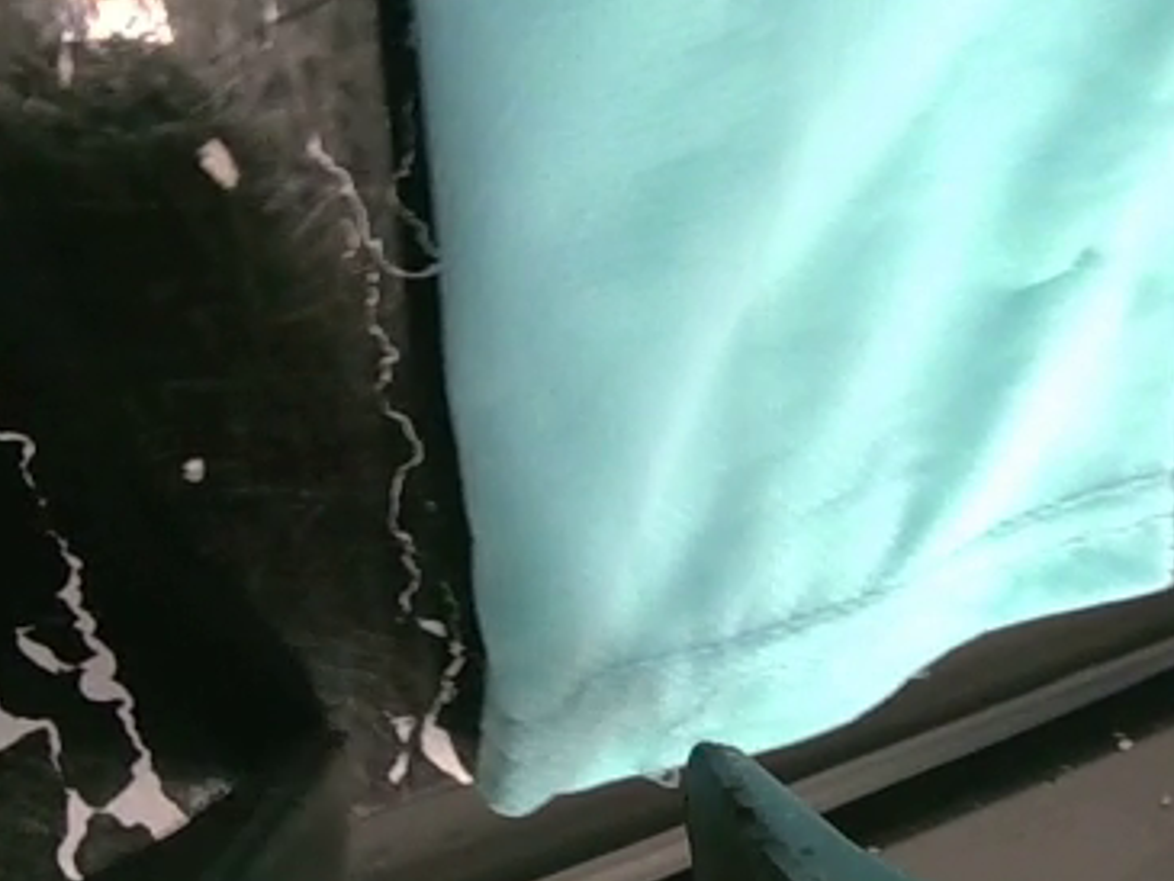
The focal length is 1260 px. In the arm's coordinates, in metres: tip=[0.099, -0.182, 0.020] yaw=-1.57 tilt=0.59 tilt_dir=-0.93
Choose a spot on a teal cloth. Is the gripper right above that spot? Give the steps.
Teal cloth: pixel (979, 226)
Where the gripper would land: (505, 760)
Offset right in the picture ≈ 0.063 m
Offset up in the picture ≈ 0.057 m
Picture right, in the arm's axes = (cos(yaw), sin(yaw)) = (cos(-1.57), sin(-1.57)) = (0.001, -1.000)
Picture up, in the arm's axes = (-sin(yaw), cos(yaw)) = (1.000, 0.001)
Move = offset right × picture right + offset up × picture up = 0.063 × (0.001, -1.000) + 0.057 × (1.000, 0.001) = (0.057, -0.063) m
Target = tip + move = (0.099, -0.182) + (0.057, -0.063) = (0.156, -0.245) m
Length of the move = √(0.057² + (-0.063)²) = 0.085 m
Lined up (within 0.02 m)? 0.085 ≥ 0.02, so no
